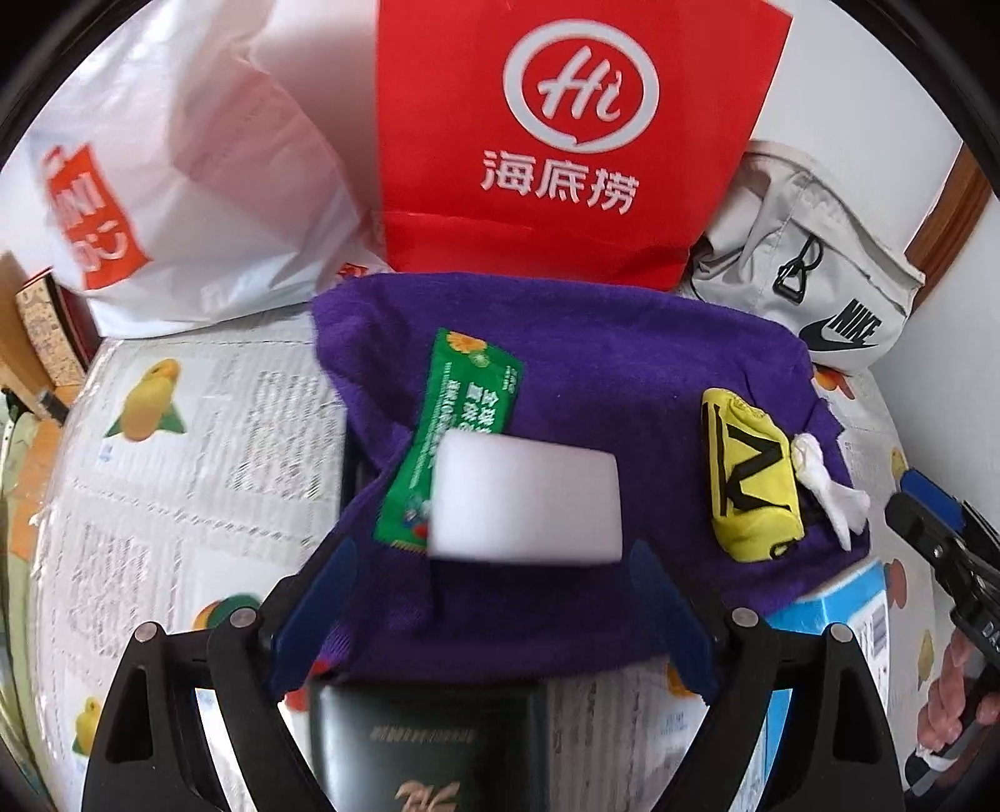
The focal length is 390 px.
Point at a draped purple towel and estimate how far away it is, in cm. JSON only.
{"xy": [619, 365], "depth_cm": 24.1}
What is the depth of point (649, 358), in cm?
24.7
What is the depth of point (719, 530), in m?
0.18
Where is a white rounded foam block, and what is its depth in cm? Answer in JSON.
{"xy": [512, 500], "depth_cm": 14.7}
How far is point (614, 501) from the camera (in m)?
0.16
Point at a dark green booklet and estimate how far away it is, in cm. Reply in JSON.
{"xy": [390, 748], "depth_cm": 8.3}
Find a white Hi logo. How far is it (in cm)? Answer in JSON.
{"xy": [532, 125], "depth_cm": 16.2}
